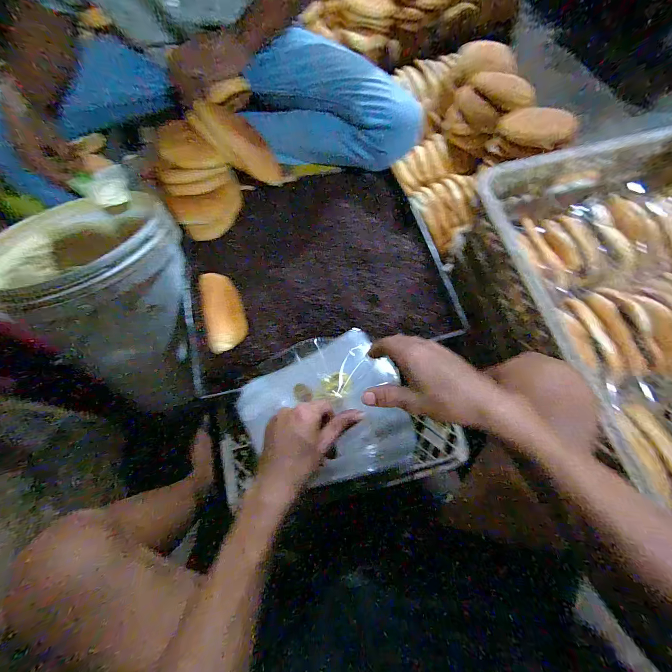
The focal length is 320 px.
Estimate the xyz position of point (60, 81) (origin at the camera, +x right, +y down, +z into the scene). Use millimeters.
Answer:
(-514, -472, 574)

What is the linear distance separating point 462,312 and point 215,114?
586 millimetres

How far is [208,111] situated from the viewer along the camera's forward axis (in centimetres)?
58.7

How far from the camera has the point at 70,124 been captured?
1.879ft

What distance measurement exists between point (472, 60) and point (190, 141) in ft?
2.524

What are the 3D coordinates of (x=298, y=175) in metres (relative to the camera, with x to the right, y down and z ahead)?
(-0.079, -0.331, 0.652)

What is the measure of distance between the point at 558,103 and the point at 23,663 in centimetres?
197.1

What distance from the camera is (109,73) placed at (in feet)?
1.949

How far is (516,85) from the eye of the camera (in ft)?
2.589

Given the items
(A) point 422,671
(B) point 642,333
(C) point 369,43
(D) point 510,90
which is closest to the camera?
(A) point 422,671

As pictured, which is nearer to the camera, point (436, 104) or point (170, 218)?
point (170, 218)

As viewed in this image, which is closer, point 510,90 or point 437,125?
point 510,90

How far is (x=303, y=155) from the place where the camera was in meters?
0.647

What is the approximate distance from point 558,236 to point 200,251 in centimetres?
63.8

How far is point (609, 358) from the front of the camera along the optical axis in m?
0.455

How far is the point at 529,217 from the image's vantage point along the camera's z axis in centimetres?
56.1

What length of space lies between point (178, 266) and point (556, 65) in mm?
1610

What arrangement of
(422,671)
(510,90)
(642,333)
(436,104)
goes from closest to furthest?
(422,671) → (642,333) → (510,90) → (436,104)

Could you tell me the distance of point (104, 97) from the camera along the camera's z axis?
599mm

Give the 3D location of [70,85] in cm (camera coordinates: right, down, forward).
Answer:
(-49.7, -46.6, 57.8)

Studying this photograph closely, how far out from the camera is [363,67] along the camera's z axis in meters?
0.571

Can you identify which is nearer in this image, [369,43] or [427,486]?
[427,486]

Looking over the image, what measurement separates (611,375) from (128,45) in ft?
3.278
